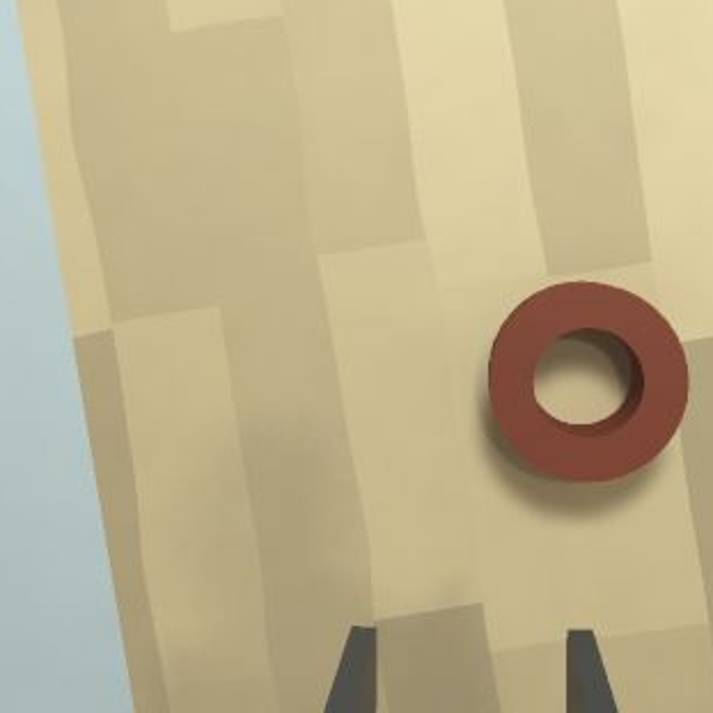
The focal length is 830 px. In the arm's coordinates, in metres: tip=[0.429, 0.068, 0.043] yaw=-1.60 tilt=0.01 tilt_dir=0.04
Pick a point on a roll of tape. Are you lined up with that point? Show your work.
Roll of tape: at (617, 429)
Spot straight below the gripper: (472, 490)
Error right in the image ≈ 0.041 m
Error up in the image ≈ 0.023 m
Image right, in the arm's axes = (cos(yaw), sin(yaw)) = (cos(-1.60), sin(-1.60)) = (-0.029, -1.000)
Image up, in the arm's axes = (-sin(yaw), cos(yaw)) = (1.000, -0.029)
Move = error right × image right + error up × image up = 0.041 × (-0.029, -1.000) + 0.023 × (1.000, -0.029) = (0.022, -0.042) m
New position = tip + move = (0.429, 0.068) + (0.022, -0.042) = (0.451, 0.026) m
Distance to move = √(0.022² + (-0.042)²) = 0.047 m
Lined up (within 0.02 m)? 0.047 ≥ 0.02, so no
